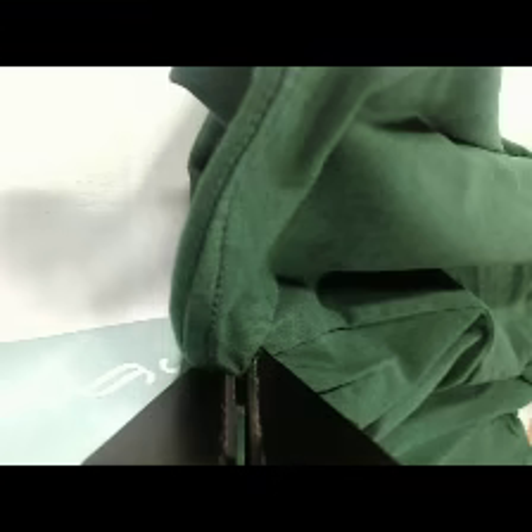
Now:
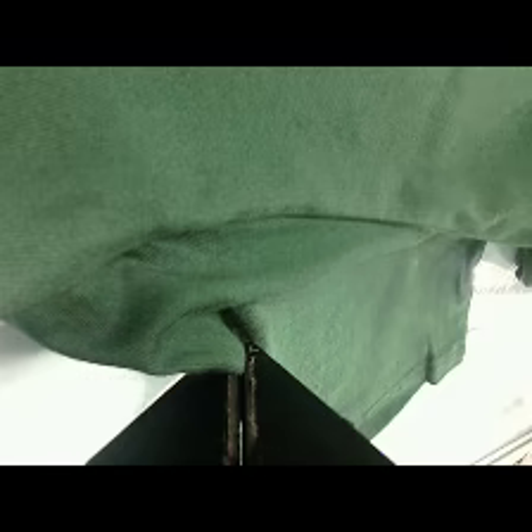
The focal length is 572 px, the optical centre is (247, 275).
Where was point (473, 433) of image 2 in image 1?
out of view
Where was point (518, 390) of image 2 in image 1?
out of view
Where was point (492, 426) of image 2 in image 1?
out of view
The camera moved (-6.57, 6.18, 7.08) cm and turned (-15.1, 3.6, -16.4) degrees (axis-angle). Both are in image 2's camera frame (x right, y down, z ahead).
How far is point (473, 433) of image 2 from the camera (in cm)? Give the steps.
Same point in image 1: out of view, so can't triangulate
Depth ≈ 42.7 cm
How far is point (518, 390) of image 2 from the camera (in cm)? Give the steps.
Same point in image 1: out of view, so can't triangulate
Depth ≈ 44.6 cm
